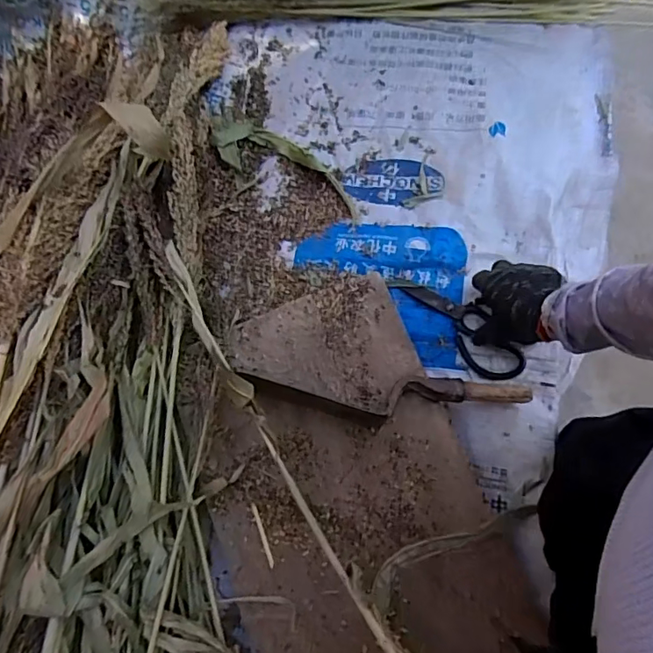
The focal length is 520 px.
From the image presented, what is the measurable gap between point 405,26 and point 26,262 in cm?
64.2

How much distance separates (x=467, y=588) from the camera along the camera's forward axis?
56.6cm

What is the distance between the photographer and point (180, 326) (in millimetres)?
634

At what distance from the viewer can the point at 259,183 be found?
2.457 feet

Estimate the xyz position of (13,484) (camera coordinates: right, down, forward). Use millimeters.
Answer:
(-346, 175, 572)

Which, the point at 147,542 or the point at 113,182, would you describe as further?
the point at 113,182

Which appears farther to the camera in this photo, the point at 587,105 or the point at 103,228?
the point at 587,105

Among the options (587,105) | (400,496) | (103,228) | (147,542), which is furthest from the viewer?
(587,105)

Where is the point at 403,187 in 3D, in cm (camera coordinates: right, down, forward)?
(10.9, -19.7, 73.3)

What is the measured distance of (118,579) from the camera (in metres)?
0.543

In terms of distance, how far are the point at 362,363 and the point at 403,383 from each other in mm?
61

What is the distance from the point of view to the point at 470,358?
664 millimetres

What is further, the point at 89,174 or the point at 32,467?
the point at 89,174

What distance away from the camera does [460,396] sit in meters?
0.602

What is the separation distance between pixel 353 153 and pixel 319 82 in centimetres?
13.3

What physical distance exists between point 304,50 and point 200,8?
178 mm

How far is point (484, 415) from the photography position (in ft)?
2.109

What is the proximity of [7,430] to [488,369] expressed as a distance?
1.896ft

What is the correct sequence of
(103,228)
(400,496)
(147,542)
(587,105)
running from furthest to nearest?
(587,105) → (103,228) → (400,496) → (147,542)

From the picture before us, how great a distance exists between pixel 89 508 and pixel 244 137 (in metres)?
0.541

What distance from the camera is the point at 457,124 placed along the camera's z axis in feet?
2.425

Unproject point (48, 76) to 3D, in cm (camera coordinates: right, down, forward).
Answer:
(-42.4, -38.1, 79.0)

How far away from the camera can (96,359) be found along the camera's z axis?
2.009 feet
